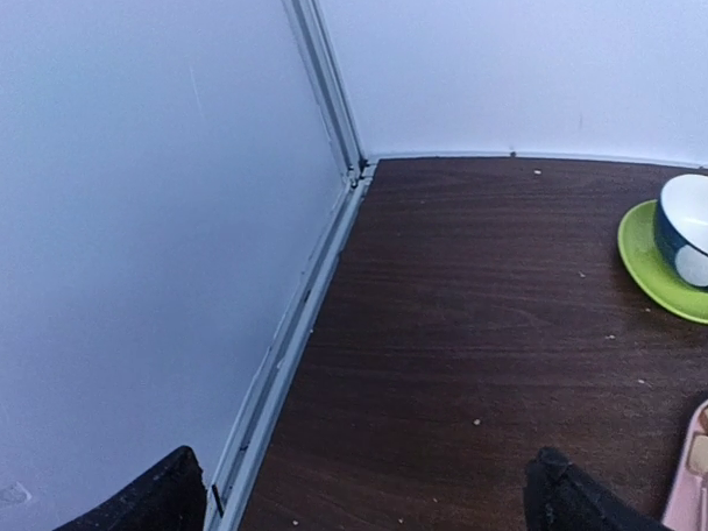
Prompt: Measure how far the spot at pixel [212, 339] and the spot at pixel [84, 2] are from each other.
[a] 0.074m [b] 0.040m [c] 0.139m [d] 0.260m
Response: d

Prompt: Report the depth value at the spot at pixel [37, 118].
[a] 0.081m [b] 0.153m [c] 0.287m [d] 0.043m
Response: b

Prompt: Camera distance of the spot at pixel [84, 2]?
[a] 0.045m [b] 0.163m [c] 0.085m
Response: b

Prompt: Is the spot at pixel [212, 339] nearer the camera than the spot at pixel [73, 287], or is it the reverse?
[a] the spot at pixel [73, 287] [b] the spot at pixel [212, 339]
Response: a

Prompt: Is the spot at pixel [634, 458] more remote from the camera than the spot at pixel [50, 171]?
[a] No [b] Yes
Response: b

Prompt: Please estimate how far the spot at pixel [37, 118] lies from the spot at pixel [634, 458].
[a] 0.416m [b] 0.190m
Response: a

Prompt: Find the depth of the spot at pixel [353, 461].
[a] 0.253m [b] 0.163m [c] 0.393m
Response: a

